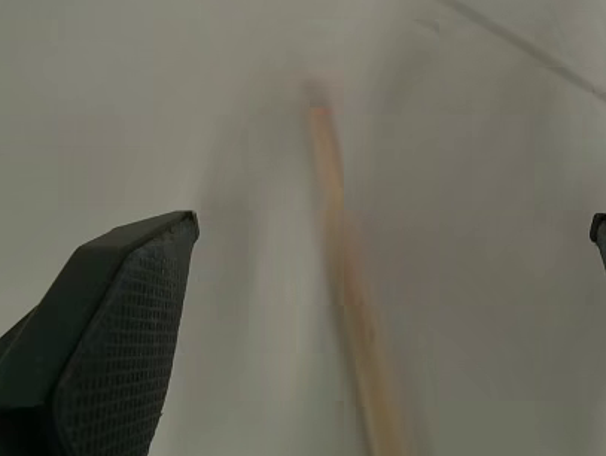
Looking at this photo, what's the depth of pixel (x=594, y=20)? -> 5.8 inches
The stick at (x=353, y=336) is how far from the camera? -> 4.8 inches
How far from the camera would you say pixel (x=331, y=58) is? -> 5.2 inches
